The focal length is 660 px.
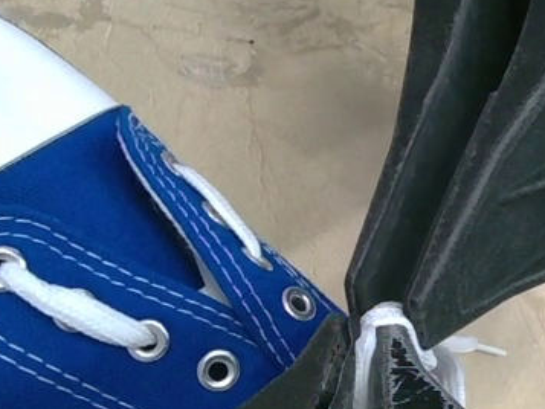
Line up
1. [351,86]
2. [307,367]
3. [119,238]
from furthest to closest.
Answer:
[351,86], [119,238], [307,367]

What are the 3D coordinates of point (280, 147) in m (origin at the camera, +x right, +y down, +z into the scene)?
(0.004, -0.023, 0.273)

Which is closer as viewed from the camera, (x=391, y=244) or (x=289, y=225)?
(x=391, y=244)

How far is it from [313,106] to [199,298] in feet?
0.515

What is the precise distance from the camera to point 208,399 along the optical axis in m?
0.156

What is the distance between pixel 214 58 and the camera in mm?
277

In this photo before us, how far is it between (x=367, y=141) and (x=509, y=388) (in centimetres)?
13.0

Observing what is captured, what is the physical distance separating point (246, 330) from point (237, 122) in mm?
123

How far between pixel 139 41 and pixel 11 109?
0.102 metres

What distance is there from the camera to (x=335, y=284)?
25.1 cm

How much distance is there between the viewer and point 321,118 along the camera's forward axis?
297 mm

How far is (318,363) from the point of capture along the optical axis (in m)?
0.106

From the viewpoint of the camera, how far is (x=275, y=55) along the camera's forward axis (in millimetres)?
301

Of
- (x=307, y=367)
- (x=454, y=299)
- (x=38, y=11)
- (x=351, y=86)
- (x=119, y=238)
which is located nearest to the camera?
(x=307, y=367)

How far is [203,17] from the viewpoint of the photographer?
0.939ft

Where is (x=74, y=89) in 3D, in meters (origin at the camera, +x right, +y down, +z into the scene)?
(-0.049, -0.029, 0.179)

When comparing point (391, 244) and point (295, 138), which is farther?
point (295, 138)

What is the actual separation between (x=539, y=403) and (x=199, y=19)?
226 millimetres

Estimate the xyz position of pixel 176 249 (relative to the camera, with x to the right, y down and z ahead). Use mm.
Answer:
(-23, 11, 169)

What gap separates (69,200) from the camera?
16.3cm

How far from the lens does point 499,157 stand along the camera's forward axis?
0.439 ft

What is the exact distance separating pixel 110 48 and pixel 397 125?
134mm

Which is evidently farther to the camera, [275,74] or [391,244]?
[275,74]
